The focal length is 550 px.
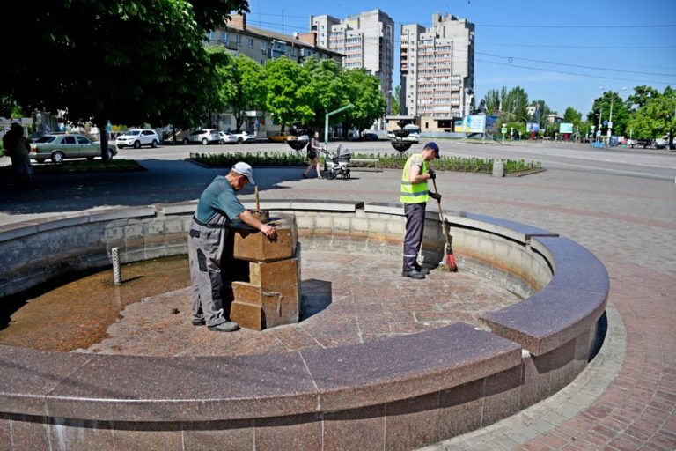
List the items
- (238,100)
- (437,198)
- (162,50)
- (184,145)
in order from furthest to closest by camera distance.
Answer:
(238,100)
(184,145)
(162,50)
(437,198)

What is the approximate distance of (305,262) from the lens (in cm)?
872

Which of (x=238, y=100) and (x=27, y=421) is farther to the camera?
(x=238, y=100)

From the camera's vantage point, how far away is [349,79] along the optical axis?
7881 centimetres

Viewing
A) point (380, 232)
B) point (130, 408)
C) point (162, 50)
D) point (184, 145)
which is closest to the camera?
point (130, 408)

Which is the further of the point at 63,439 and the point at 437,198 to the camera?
the point at 437,198

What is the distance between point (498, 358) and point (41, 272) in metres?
6.50

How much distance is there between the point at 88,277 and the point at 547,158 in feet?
122

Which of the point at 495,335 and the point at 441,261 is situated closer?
the point at 495,335

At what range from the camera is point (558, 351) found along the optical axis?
4035mm

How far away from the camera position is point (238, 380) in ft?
10.0

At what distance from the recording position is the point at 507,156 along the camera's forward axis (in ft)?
138

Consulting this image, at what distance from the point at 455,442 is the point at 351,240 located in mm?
6182

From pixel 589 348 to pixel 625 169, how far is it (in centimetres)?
2971

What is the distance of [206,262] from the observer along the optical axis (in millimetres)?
5453

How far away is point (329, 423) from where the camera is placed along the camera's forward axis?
10.2 feet

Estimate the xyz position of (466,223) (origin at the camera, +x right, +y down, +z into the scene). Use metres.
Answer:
(1.90, -0.03, 8.15)

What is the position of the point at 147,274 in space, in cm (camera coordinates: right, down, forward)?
(-282, 72, 813)

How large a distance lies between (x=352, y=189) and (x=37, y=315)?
458 inches

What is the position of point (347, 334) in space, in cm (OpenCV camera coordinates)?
(10, 113, 569)

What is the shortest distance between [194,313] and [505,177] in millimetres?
19185

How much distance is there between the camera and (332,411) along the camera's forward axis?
310 cm

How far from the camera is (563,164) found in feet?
111
